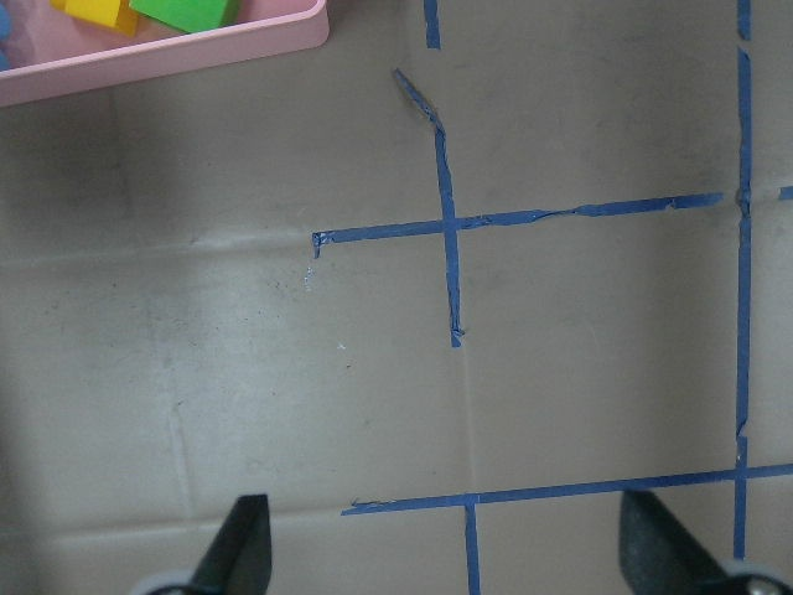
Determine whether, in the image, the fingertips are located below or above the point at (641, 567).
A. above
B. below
A
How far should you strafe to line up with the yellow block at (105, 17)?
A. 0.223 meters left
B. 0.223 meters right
A
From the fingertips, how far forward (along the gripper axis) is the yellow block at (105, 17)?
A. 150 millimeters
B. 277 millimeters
B
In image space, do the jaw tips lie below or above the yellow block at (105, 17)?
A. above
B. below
B
